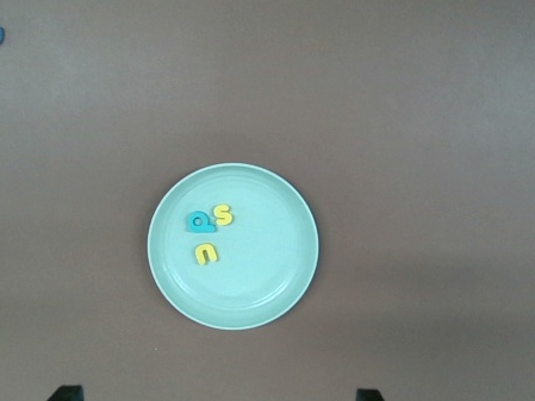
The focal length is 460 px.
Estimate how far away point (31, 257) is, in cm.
56.3
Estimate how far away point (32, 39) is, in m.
0.519
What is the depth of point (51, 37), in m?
0.518
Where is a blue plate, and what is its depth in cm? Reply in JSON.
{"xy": [260, 274], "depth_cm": 56.3}
